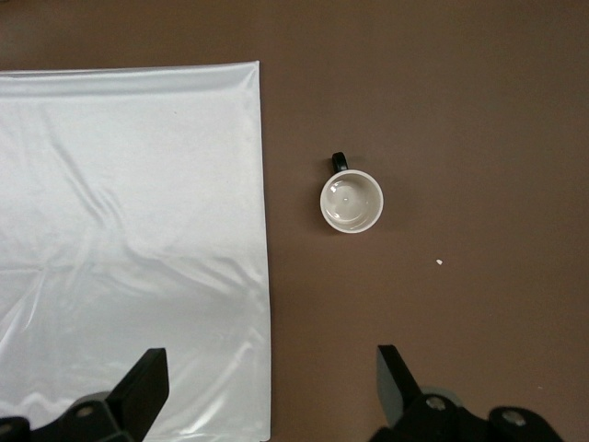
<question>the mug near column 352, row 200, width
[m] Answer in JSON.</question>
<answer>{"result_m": 0.102}</answer>
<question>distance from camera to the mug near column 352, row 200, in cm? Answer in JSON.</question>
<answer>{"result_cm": 61.3}</answer>
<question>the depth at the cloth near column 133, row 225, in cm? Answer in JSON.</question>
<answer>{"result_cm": 63.4}</answer>
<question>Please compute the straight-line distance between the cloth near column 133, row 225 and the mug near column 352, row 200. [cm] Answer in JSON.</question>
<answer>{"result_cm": 39.0}</answer>
